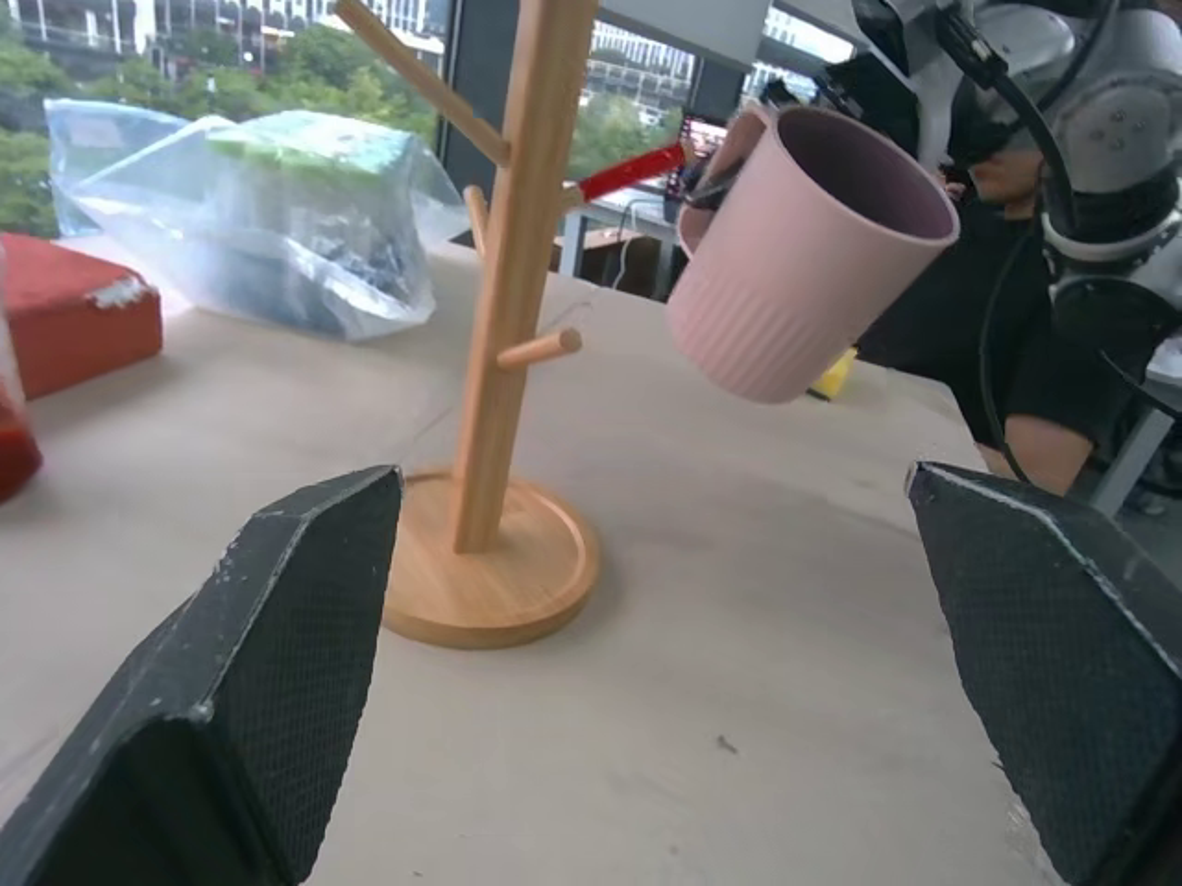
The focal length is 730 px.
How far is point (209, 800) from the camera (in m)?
0.058
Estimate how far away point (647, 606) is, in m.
0.340
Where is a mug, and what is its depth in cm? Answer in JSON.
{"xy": [832, 220], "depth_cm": 26.1}
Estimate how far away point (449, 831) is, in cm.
21.9
